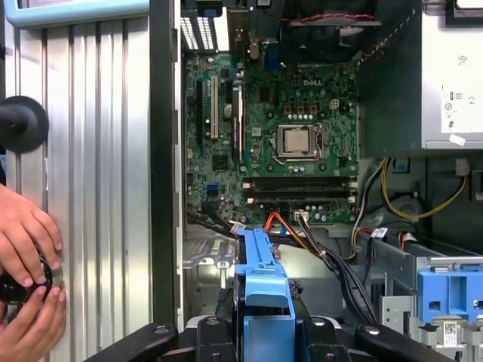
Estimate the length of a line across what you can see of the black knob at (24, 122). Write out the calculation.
True size ≈ 8.4 cm
Opposite edges: (24, 96), (24, 153)
Size in pixels = 153 - 96 = 57 px
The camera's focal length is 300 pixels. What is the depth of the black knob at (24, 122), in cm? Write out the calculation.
Depth = focal length × true size / size in pixels = 300 × 8.4 / 57 = 44.2 cm
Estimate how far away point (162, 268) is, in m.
0.27
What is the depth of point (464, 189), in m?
0.36
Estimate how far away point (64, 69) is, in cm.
43.7
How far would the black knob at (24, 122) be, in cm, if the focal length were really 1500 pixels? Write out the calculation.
Depth = focal length × true size / size in pixels = 1500 × 8.4 / 57 = 221.1 cm
